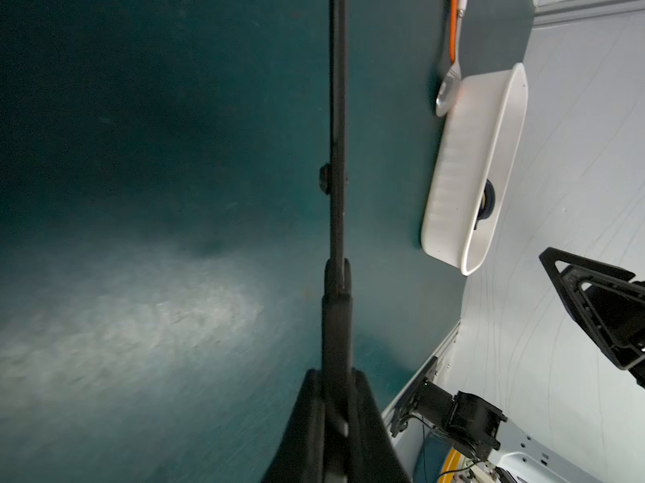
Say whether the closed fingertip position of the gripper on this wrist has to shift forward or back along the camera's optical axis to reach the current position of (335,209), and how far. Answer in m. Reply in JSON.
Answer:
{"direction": "back", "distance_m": 0.023}

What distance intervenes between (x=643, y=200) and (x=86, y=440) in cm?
84.2

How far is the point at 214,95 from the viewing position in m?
0.126

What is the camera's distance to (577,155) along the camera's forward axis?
1.814 ft

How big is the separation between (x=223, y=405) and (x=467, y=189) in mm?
300

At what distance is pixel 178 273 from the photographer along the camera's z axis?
136mm

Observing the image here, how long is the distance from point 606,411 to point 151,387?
875 millimetres

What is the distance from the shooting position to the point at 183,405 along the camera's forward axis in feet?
0.521

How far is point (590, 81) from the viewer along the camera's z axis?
1.729 feet

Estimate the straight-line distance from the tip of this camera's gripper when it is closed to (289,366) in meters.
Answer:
0.137

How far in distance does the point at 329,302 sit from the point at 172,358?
0.113 metres

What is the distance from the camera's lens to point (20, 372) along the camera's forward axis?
0.105 meters

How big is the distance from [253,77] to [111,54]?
5.8cm

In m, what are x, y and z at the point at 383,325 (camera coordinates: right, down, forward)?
(0.080, 0.100, 0.346)

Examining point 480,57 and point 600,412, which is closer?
point 480,57

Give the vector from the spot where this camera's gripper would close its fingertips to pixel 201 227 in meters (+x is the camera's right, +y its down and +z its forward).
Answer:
(-0.065, -0.055, 0.042)

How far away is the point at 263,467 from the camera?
9.18 inches

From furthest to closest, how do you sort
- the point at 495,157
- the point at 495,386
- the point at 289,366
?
the point at 495,386 → the point at 495,157 → the point at 289,366

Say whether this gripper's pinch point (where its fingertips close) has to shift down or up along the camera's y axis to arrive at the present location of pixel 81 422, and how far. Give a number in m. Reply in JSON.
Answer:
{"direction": "down", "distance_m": 0.024}

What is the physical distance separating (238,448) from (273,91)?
0.226m

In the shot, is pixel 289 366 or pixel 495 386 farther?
pixel 495 386

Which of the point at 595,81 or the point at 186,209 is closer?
the point at 186,209

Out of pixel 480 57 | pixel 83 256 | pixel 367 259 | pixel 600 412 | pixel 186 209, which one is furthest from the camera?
pixel 600 412

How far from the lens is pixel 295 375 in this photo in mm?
231

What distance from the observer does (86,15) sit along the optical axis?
0.091 meters

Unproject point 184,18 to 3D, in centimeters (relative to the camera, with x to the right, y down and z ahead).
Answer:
(-5.5, -8.4, 11.0)

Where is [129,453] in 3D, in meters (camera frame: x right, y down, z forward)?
(-0.096, 0.100, 0.144)
